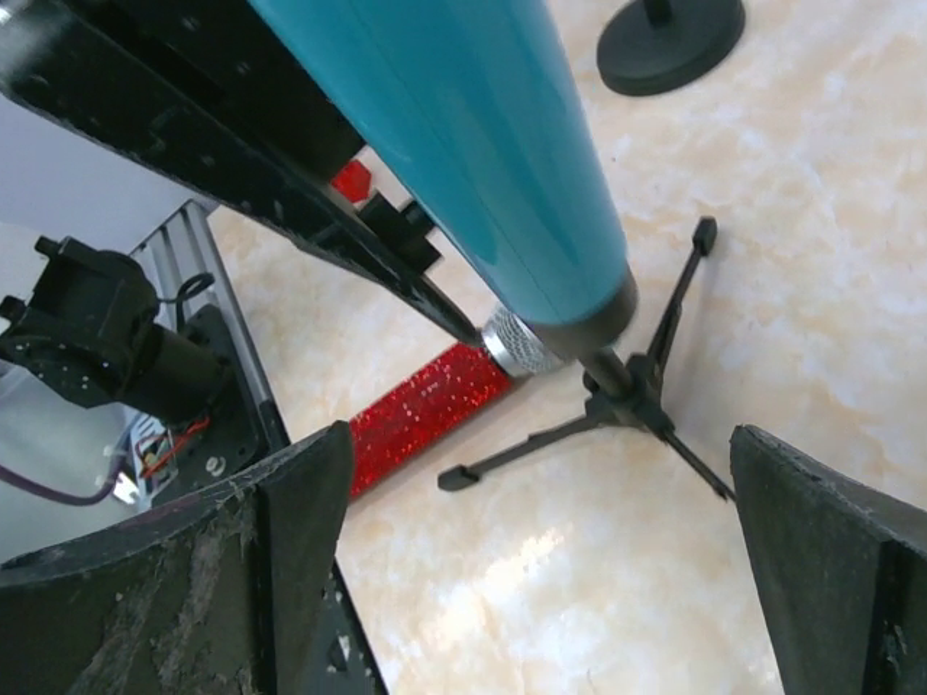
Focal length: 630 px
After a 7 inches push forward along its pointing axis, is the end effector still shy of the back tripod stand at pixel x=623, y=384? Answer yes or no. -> No
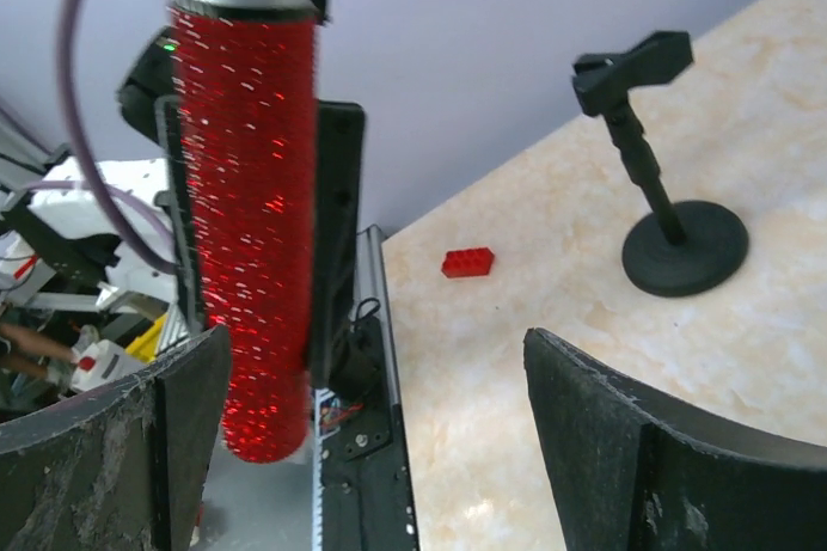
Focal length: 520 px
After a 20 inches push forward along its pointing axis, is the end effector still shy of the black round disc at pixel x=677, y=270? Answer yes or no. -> No
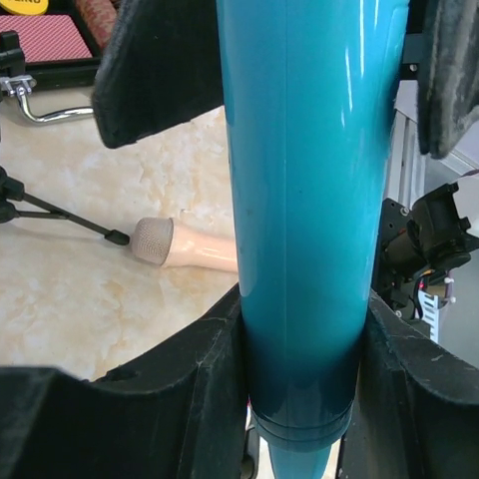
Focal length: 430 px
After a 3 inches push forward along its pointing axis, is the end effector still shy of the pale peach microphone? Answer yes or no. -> Yes
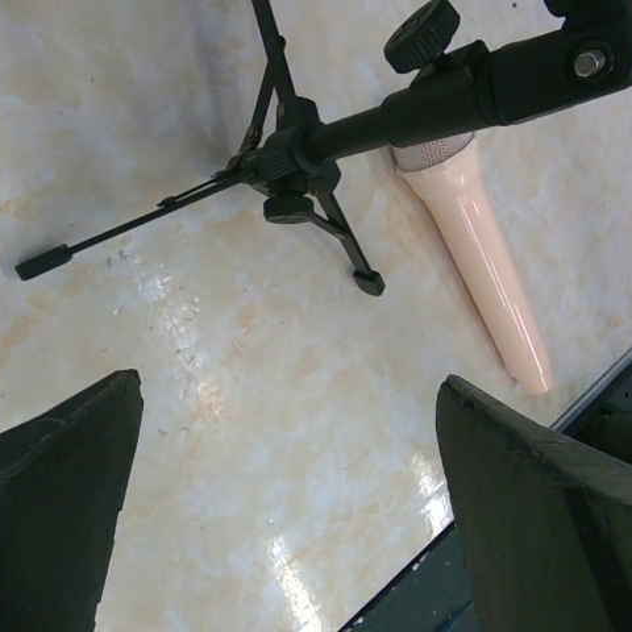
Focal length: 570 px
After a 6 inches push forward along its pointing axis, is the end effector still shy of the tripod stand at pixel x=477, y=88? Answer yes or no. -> No
